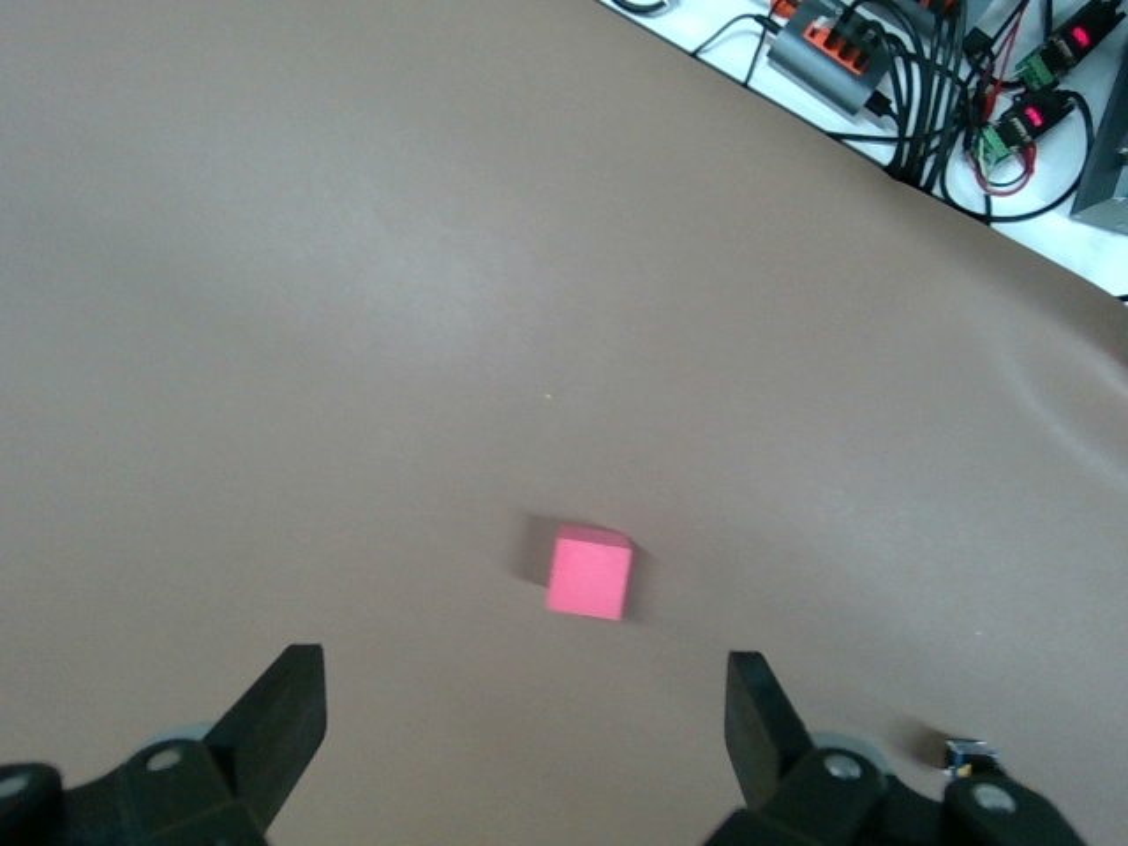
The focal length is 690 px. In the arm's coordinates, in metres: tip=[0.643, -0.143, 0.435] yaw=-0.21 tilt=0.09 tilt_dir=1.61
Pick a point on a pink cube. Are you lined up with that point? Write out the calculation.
Pink cube: pixel (593, 556)
Spot straight below the gripper: (571, 500)
Gap right in the picture ≈ 0.018 m
Gap up in the picture ≈ -0.039 m
Picture right, in the arm's axes = (cos(yaw), sin(yaw)) = (cos(-0.21), sin(-0.21)) = (0.978, -0.208)
Picture up, in the arm's axes = (-sin(yaw), cos(yaw)) = (0.208, 0.978)
Move = gap right * picture right + gap up * picture up = 0.018 * (0.978, -0.208) + (-0.039) * (0.208, 0.978) = (0.009, -0.042) m
Goal = tip + move = (0.643, -0.143) + (0.009, -0.042) = (0.652, -0.185) m
Length of the move = sqrt(0.009^2 + (-0.042)^2) = 0.043 m
Lined up (within 0.02 m)? 0.043 >= 0.02, so no
